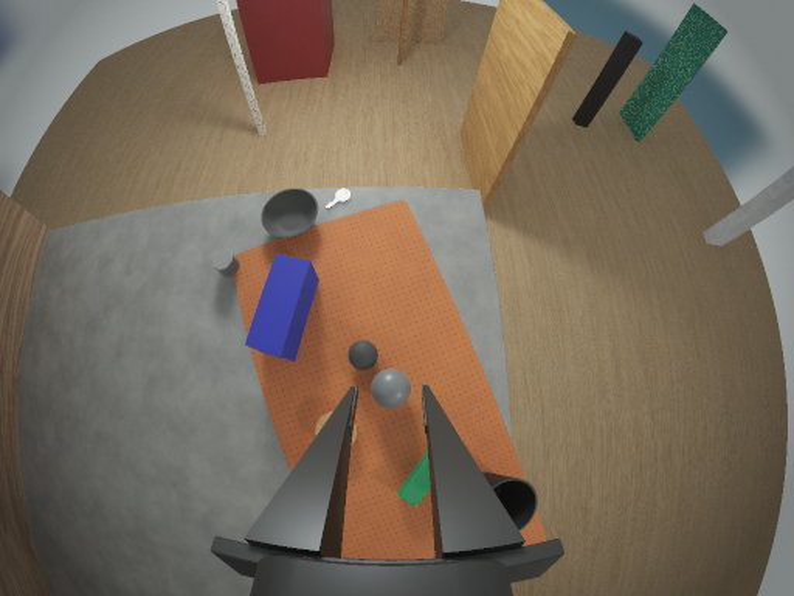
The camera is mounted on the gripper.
* **fingertip distance (the cylinder located at (225, 263)) (centimetres):** 42.3
* **wrist cam up-down from the gripper's centerline to the block located at (416, 483) (centimetres; positive means up):** -28.6
* **lateral correction for the ball located at (363, 354):** left
* **TCP advance needed to reach the cup (centimetres):** 9.9
* **lateral gap from the gripper to the block located at (283, 308) (centimetres; positive means left):** 14.8
* **the cup left/right of gripper:** right
* **the ball located at (363, 354) ahead of fingertips along the gripper's axis (centimetres):** 23.4
